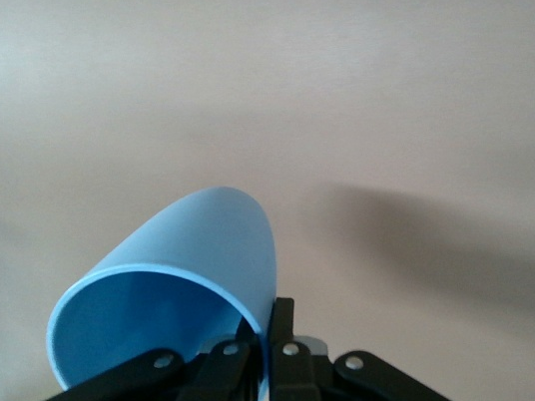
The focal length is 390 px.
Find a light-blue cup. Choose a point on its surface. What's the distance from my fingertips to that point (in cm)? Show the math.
Where the fingertips would meet: at (272, 321), depth ~ 16.4 cm
Light-blue cup: at (177, 286), depth ~ 20.5 cm
Ahead = object depth - fingertip depth = 20.5 - 16.4 = 4.1 cm
Right of the fingertips ~ -5.3 cm
Down from the fingertips ~ -0.4 cm
Straight-line distance = sqrt(ahead**2 + right**2 + down**2) = sqrt(4.1**2 + (-5.3)**2 + (-0.4)**2) = 6.7 cm
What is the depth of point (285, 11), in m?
0.31
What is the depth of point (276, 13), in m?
0.32
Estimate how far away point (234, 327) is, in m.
0.19
